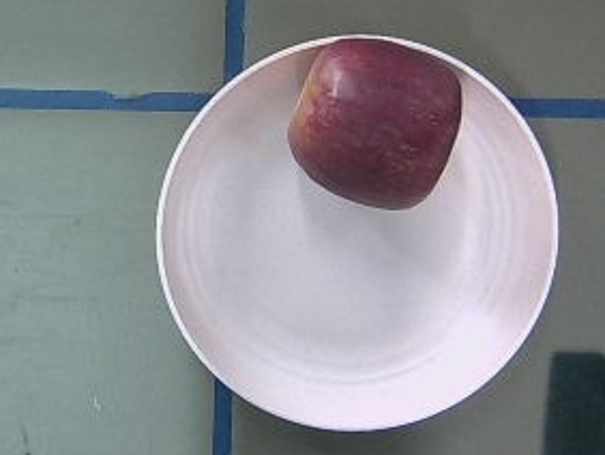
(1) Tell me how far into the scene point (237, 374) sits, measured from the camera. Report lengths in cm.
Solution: Around 51.5 centimeters.
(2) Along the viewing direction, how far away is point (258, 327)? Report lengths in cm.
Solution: Around 52.8 centimeters.
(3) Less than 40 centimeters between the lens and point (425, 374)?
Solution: No.
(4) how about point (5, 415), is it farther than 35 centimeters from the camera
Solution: Yes.
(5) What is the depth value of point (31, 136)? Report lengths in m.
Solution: Around 0.501 meters.
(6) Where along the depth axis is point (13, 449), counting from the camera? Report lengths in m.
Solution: Around 0.532 meters.
